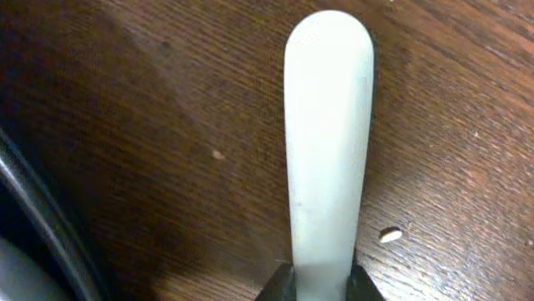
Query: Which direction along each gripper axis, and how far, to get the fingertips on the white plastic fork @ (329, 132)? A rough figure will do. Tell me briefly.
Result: Looks like 0 centimetres to the right, 4 centimetres up and 0 centimetres forward.
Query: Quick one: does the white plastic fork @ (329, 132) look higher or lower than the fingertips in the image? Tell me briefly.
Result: In the image, the white plastic fork @ (329, 132) appears higher than the fingertips.
